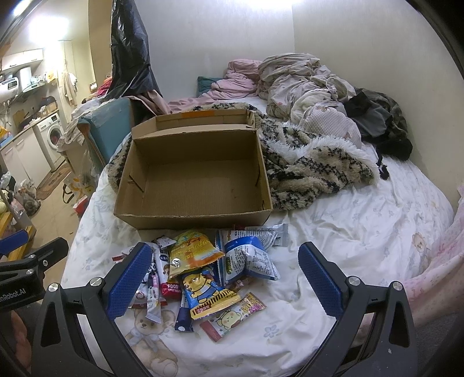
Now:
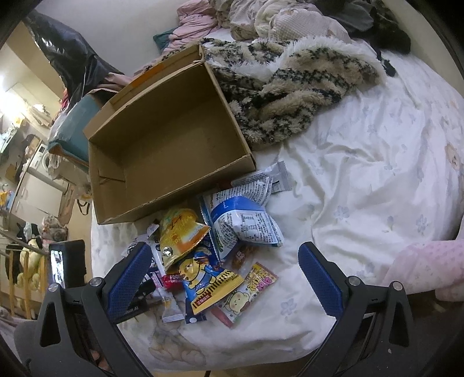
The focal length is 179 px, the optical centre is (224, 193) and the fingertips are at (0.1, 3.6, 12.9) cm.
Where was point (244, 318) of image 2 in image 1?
[231, 335]
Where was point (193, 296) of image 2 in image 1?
[195, 304]
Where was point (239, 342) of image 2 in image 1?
[224, 355]
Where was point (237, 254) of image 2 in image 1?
[237, 281]
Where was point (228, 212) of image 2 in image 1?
[246, 245]
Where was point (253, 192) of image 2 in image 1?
[264, 238]
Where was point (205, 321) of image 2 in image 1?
[192, 332]
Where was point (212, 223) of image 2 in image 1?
[225, 252]
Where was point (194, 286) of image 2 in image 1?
[196, 296]
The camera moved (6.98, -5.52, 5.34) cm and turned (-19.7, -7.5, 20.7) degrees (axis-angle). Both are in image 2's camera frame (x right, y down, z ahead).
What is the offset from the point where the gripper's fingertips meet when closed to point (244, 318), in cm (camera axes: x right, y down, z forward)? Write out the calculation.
Match in image 1: (231, 335)
Lens distortion: too large to triangulate
Estimated depth ≈ 18.9 cm
Right of the camera ≈ 2.6 cm
Down from the camera ≈ 16.2 cm
Offset = (right, down, depth) − fingertips = (2.6, 16.2, 18.9) − (0.1, 3.6, 12.9) = (2.5, 12.6, 6.0) cm
Between the fingers? no
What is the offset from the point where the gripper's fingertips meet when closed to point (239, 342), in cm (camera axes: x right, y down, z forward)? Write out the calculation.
Match in image 1: (224, 355)
Lens distortion: significant, but it mostly cancels in the depth
With the camera's turn undone = (224, 355) rotated by (19.7, 7.5, -20.7) degrees = (283, 259)
Disparity in y = 259 − 342 = -83 px
Pixels from centre = 259 − 193 = 66 px
Depth = (focal length × move down − pixels from centre × move ahead) / disparity = (179 × (-5.52) − 66 × 5.34) / (-83) = (-988.08 − 352.44) / (-83) = -1340.52 / (-83) = 16.2 cm
Right of the camera ≈ 1.8 cm
Down from the camera ≈ 18.3 cm
Offset = (right, down, depth) − fingertips = (1.8, 18.3, 16.2) − (0.1, 3.6, 12.9) = (1.7, 14.7, 3.3) cm
Between the fingers? no
